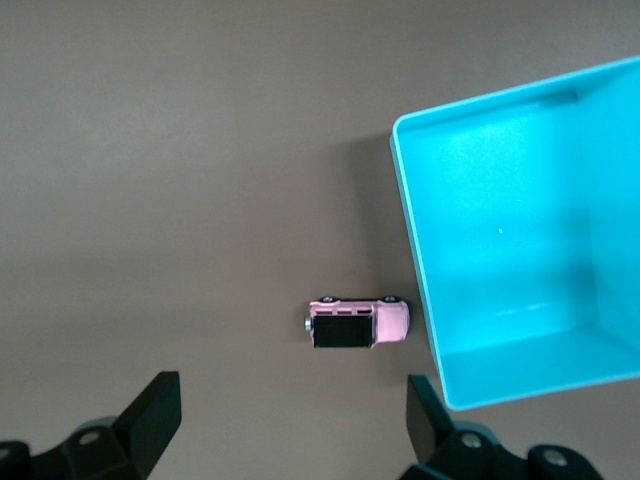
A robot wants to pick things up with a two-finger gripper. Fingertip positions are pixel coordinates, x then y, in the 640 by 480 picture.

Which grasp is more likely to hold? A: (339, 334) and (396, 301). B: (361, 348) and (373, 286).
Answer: B

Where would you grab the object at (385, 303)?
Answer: [[355, 289], [359, 348]]

